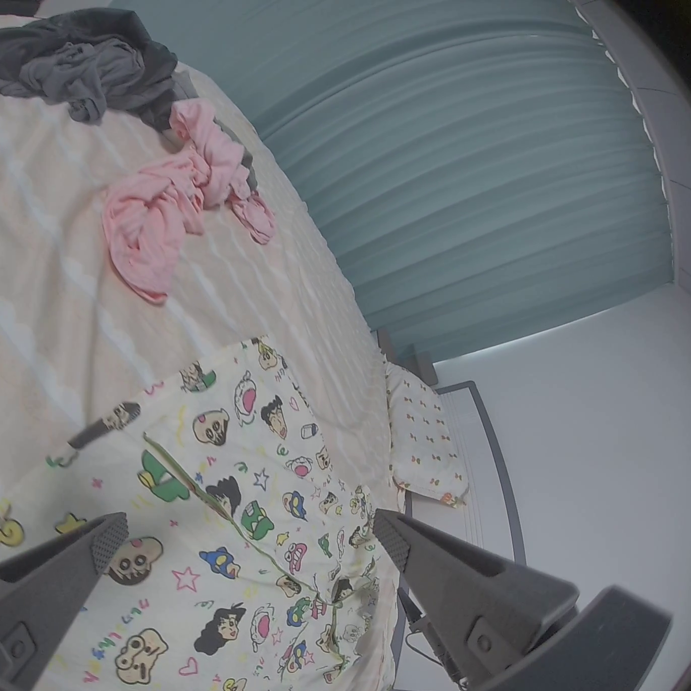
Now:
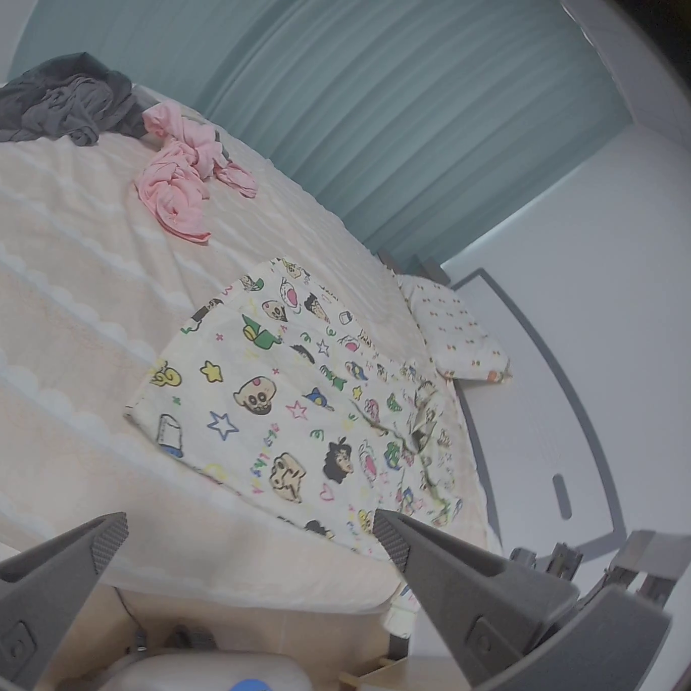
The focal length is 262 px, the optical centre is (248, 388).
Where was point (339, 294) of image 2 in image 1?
[314, 393]
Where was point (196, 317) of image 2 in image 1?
[76, 442]
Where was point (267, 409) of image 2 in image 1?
[142, 576]
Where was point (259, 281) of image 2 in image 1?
[211, 374]
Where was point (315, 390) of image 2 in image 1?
[221, 548]
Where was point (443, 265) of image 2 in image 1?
[435, 365]
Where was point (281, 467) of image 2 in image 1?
[135, 646]
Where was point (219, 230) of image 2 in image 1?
[192, 283]
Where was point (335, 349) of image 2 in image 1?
[277, 478]
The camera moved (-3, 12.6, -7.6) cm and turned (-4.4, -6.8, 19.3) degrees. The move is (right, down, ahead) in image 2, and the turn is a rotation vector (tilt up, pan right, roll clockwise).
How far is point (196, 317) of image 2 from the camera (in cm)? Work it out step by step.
In image 1: (76, 442)
Lens distortion: too large to triangulate
Depth by eye ≈ 24.9 cm
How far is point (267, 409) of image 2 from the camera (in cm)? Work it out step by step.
In image 1: (142, 576)
Lens distortion: too large to triangulate
Depth by eye ≈ 25.5 cm
